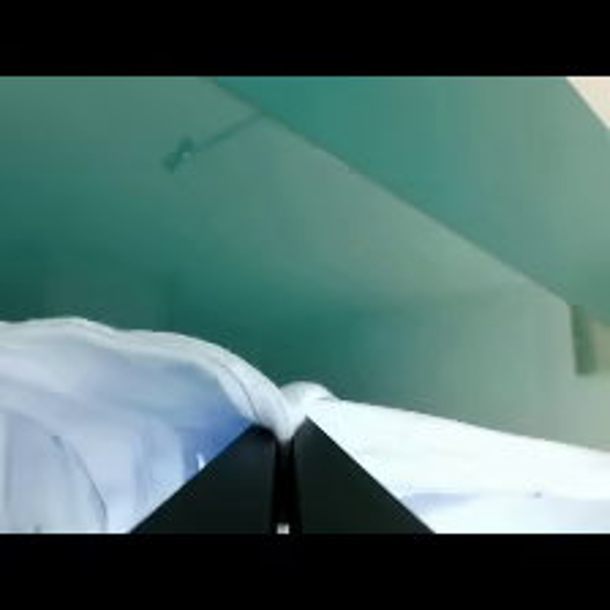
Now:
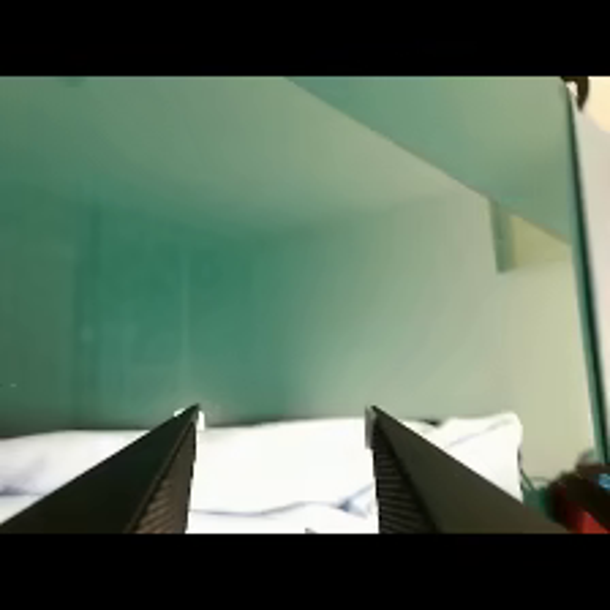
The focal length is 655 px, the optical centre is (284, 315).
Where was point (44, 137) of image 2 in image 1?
[177, 257]
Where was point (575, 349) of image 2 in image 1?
out of view
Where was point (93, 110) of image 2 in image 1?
[221, 231]
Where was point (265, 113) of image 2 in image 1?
[374, 233]
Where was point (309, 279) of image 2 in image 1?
[406, 397]
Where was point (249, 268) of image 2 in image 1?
[350, 385]
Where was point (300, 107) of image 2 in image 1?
[407, 227]
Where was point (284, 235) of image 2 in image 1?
[385, 353]
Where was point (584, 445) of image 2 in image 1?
out of view
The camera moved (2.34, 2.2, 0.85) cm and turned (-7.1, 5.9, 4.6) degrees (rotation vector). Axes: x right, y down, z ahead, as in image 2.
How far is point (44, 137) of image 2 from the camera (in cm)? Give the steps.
Same point in image 1: (177, 257)
Lens distortion: small
Without the rotation = (177, 257) rotated by (7.1, -5.9, -4.6) degrees = (96, 184)
Shift in x = 96 - 44 = 52 px
Pixels from centre = 96 - 284 = -188 px
Depth = (focal length × move right - pixels from centre × move ahead) / shift = (655 × 2.34 - (-188) × 0.85) / 52 = (1532.7 - (-159.8)) / 52 = 1692.5 / 52 = 32.5 cm
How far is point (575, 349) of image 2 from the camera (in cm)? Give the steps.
Same point in image 1: out of view, so can't triangulate
Depth ≈ 95.3 cm
